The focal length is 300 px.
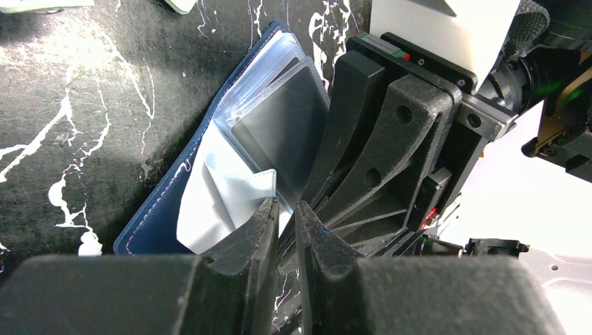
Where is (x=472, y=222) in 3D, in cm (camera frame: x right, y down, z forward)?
(41.9, 11.9, 68.7)

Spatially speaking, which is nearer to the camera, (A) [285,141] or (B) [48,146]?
(B) [48,146]

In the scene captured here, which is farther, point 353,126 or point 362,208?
point 362,208

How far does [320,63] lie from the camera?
0.227 m

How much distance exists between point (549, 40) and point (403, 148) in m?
0.094

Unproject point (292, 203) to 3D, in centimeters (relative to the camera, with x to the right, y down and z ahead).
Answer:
(0.2, 2.1, 19.7)

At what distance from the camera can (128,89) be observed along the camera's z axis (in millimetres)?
126

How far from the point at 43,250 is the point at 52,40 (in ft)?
0.249

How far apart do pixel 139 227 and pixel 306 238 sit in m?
0.078

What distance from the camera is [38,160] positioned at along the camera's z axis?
0.106 metres

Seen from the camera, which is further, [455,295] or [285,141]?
[285,141]

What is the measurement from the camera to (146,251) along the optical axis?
0.133 m

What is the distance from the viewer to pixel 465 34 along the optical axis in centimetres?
11.2

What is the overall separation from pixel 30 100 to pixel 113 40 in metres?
0.038

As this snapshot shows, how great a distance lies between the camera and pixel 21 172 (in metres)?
0.103

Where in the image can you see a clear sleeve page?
(223, 195)

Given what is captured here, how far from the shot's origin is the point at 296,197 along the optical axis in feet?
0.645

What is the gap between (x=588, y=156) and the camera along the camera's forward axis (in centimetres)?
15.8
